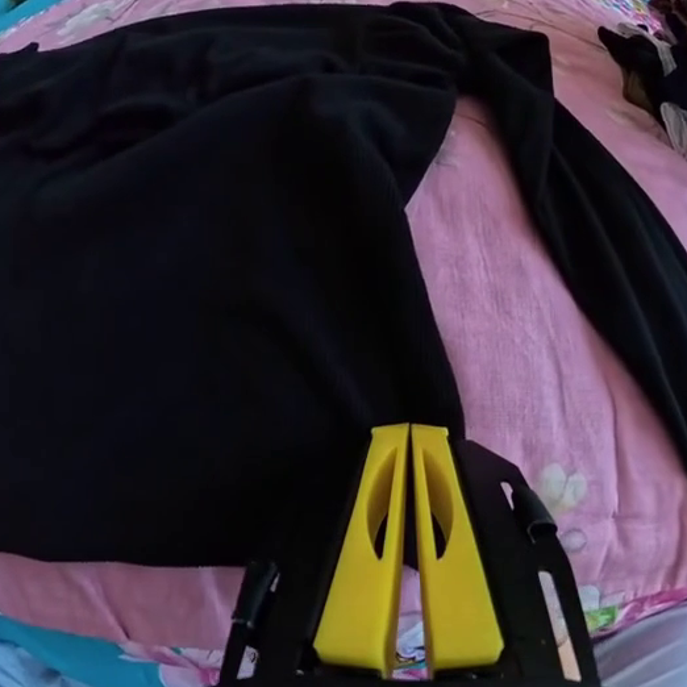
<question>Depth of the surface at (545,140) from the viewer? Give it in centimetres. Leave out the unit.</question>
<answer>19.9</answer>
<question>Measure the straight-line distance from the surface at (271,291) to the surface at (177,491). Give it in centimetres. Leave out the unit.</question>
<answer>10.4</answer>
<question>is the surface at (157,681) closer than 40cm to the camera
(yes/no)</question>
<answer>Yes.</answer>
